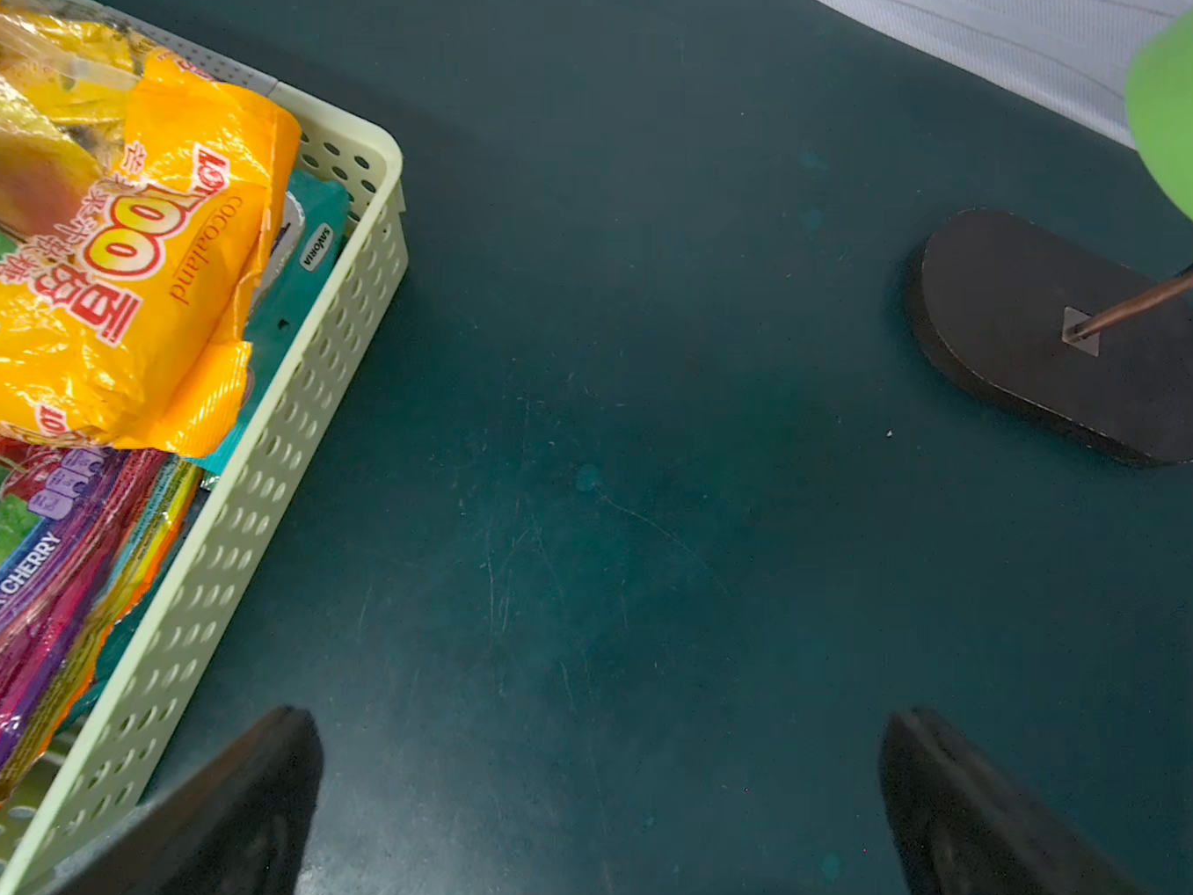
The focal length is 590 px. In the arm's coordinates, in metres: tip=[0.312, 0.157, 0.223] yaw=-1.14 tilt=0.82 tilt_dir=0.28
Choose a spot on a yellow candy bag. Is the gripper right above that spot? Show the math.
Yellow candy bag: at (6, 192)
Spot straight below the gripper: (522, 672)
Error right in the image ≈ -0.191 m
Error up in the image ≈ 0.147 m
Image right, in the arm's axes = (cos(yaw), sin(yaw)) = (cos(-1.14), sin(-1.14)) = (0.418, -0.909)
Image up, in the arm's axes = (-sin(yaw), cos(yaw)) = (0.909, 0.418)
Move = error right × image right + error up × image up = -0.191 × (0.418, -0.909) + 0.147 × (0.909, 0.418) = (0.054, 0.235) m
Goal = tip + move = (0.312, 0.157) + (0.054, 0.235) = (0.366, 0.392) m
Distance to move = √(0.054² + 0.235²) = 0.241 m
Lined up (within 0.02 m)? 0.241 ≥ 0.02, so no
